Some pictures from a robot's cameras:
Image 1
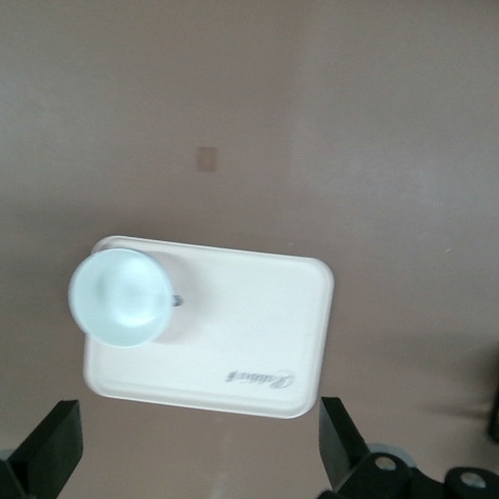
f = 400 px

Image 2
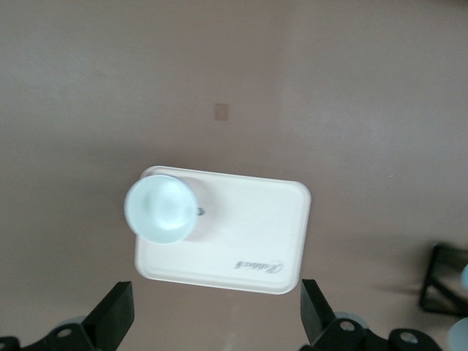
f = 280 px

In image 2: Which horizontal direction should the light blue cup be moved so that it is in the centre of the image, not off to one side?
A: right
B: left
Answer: A
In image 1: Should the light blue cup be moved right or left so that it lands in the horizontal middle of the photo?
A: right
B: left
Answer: A
